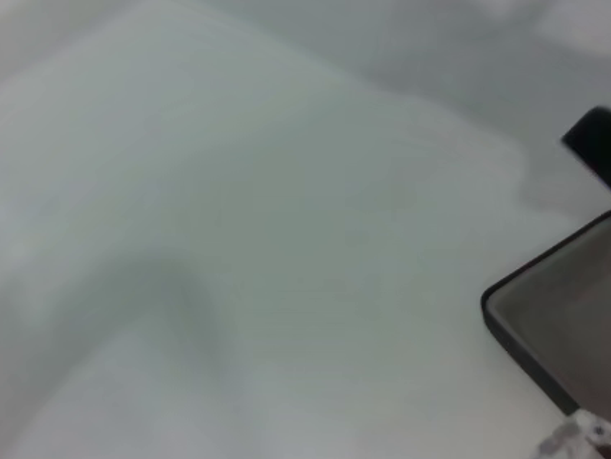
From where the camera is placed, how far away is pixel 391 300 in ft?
1.13

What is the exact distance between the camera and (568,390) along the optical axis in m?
0.30

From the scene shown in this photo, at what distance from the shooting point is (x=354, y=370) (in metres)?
0.33

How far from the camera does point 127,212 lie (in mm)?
406

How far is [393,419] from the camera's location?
0.32 meters

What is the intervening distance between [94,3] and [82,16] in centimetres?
1.1

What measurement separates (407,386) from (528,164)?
0.11 meters

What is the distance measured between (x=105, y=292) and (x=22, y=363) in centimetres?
4.6

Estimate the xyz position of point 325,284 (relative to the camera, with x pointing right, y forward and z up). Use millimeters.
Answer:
(8, 356, -22)

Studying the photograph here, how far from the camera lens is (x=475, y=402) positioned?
0.31m

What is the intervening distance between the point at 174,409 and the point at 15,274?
0.379ft

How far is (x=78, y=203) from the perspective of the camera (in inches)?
16.45

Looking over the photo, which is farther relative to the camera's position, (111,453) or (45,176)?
(45,176)

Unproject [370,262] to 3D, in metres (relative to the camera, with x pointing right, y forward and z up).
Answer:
(0.026, 0.356, -0.014)

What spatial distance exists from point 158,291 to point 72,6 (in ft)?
0.73

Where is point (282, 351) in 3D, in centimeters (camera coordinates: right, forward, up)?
(-0.9, 34.3, -4.8)

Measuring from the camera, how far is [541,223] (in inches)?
13.69

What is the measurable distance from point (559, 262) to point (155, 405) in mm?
165

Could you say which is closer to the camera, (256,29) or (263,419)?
(263,419)

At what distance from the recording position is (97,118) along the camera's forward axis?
45.0 centimetres
